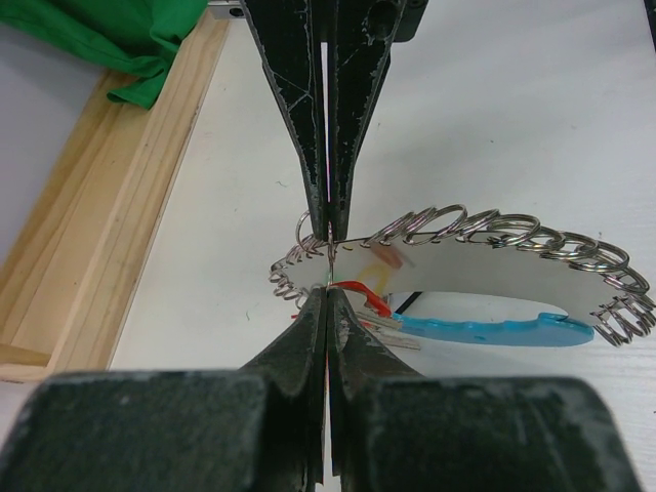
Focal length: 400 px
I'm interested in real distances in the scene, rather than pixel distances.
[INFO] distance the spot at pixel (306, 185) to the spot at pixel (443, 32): 33 centimeters
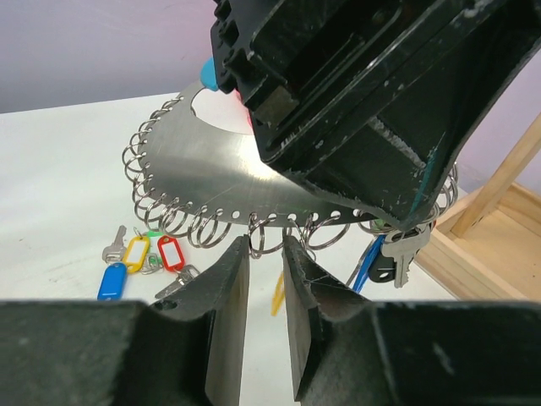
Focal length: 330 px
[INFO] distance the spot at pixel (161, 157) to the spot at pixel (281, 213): 8 centimeters
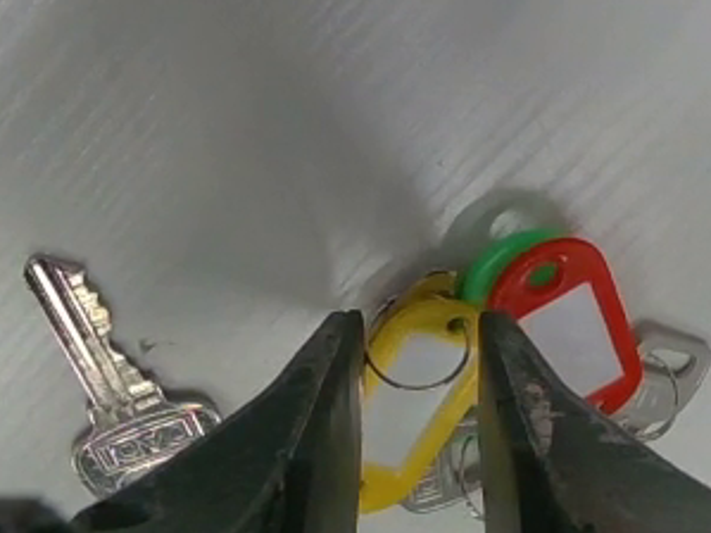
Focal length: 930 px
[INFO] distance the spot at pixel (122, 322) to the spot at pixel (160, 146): 3 centimeters
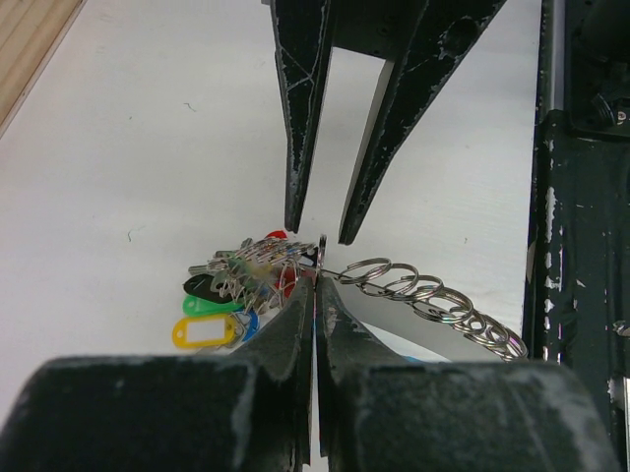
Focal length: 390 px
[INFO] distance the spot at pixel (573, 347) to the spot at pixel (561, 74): 24 centimeters
